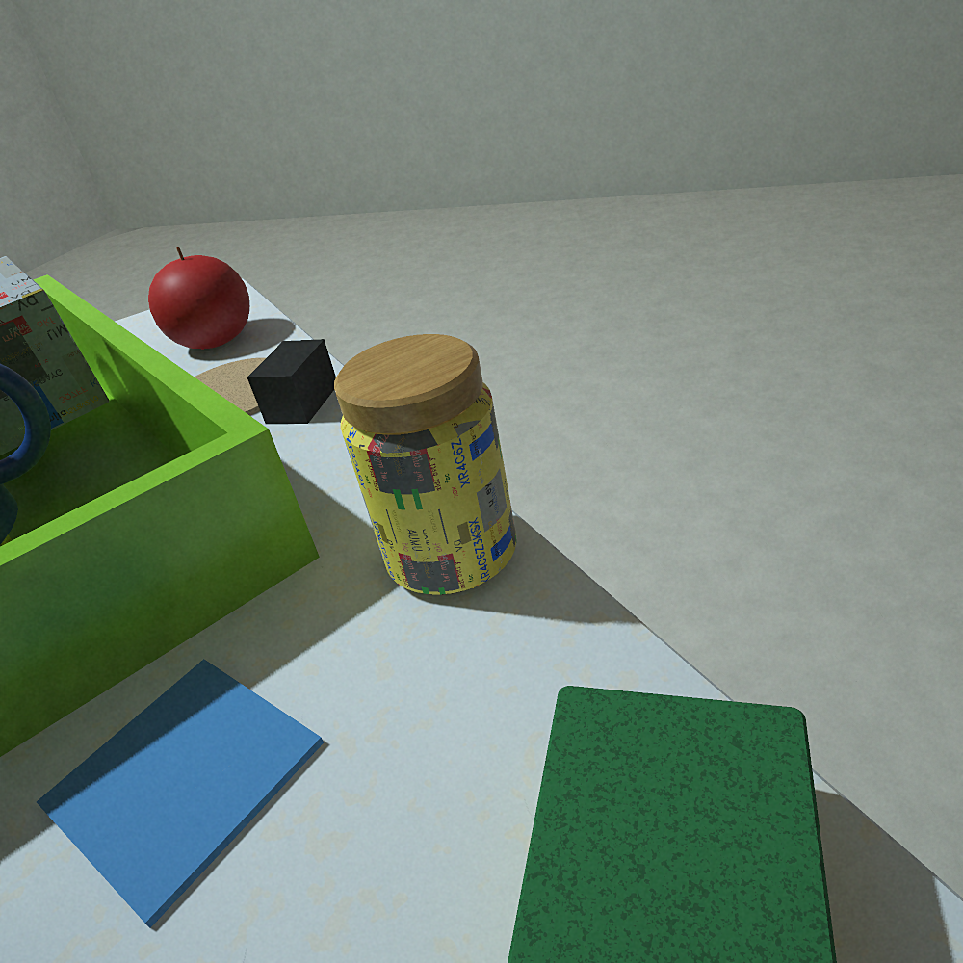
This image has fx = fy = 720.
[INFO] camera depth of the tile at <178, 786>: 25 cm.
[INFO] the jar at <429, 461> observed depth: 27 cm.
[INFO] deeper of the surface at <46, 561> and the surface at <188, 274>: The surface at <188, 274>.
